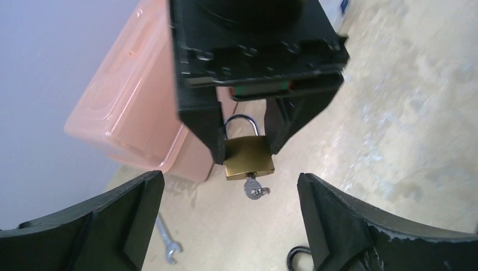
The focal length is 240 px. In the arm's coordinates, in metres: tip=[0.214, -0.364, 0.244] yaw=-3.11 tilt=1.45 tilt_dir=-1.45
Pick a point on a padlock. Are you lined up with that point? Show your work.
Padlock: at (248, 161)
Where the gripper would land if lowered straight down: (336, 238)
Gap right in the image ≈ -0.002 m
Gap up in the image ≈ 0.022 m
Image right, in the arm's axes = (cos(yaw), sin(yaw)) = (cos(-3.11), sin(-3.11)) = (-1.000, -0.032)
Image up, in the arm's axes = (-sin(yaw), cos(yaw)) = (0.032, -1.000)
Move = gap right × image right + gap up × image up = -0.002 × (-1.000, -0.032) + 0.022 × (0.032, -1.000) = (0.003, -0.022) m
Goal = tip + move = (0.214, -0.364) + (0.003, -0.022) = (0.217, -0.386) m
Distance to move = √(0.003² + (-0.022)²) = 0.022 m
Lined up (within 0.02 m)? 0.022 ≥ 0.02, so no
